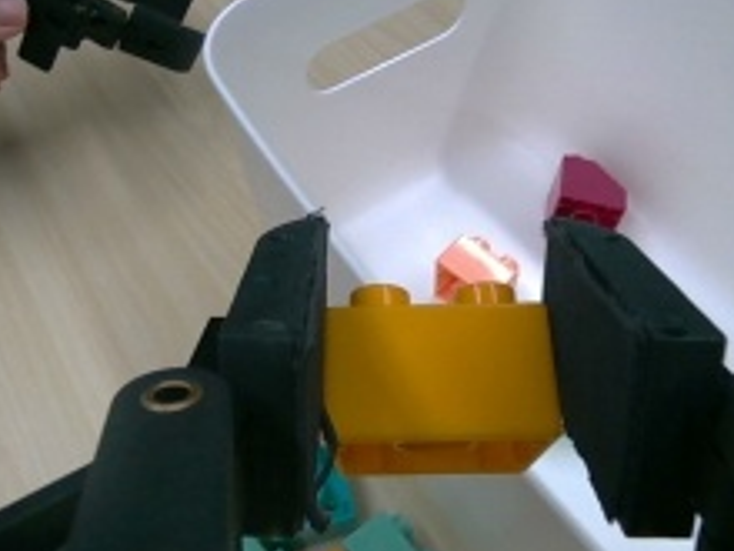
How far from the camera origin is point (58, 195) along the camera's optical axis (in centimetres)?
40.3

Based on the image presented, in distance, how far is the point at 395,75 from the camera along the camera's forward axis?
1.073ft

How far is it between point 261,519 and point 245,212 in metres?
0.321

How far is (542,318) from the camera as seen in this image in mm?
106

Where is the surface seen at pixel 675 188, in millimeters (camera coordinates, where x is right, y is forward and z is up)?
(141, 328, 40)

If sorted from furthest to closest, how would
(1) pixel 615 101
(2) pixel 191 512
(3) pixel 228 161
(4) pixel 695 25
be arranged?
1. (3) pixel 228 161
2. (1) pixel 615 101
3. (4) pixel 695 25
4. (2) pixel 191 512

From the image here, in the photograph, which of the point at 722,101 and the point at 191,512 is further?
the point at 722,101

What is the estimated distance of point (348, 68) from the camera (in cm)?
44.9

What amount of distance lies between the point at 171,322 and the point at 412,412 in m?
0.276

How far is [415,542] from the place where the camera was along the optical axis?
26.5 cm

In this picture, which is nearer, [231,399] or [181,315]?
[231,399]

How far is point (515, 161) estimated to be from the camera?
1.270ft

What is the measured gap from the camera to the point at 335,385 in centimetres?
10.0

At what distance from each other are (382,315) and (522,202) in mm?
285

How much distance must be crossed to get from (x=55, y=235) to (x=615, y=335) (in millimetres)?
366

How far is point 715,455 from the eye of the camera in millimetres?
74

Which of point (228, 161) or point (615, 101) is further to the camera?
point (228, 161)

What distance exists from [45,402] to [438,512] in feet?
0.602

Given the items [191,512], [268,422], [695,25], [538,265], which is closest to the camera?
[191,512]

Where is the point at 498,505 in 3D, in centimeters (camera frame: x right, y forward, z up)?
(3.5, 19.6, -6.1)

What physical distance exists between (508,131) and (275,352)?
0.335 metres

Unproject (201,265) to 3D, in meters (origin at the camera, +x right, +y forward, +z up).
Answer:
(-0.084, 0.372, 0.006)

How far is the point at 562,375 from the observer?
97 millimetres
